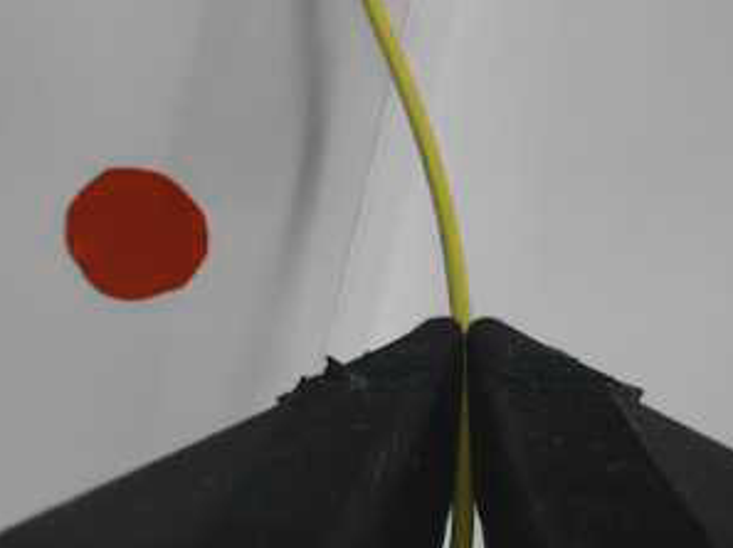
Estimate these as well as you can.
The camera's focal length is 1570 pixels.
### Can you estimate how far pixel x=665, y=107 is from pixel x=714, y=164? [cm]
Around 1.1 centimetres.

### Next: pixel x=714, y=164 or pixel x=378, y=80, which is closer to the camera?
Pixel x=378, y=80.

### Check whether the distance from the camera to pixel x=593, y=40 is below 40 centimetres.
Yes.

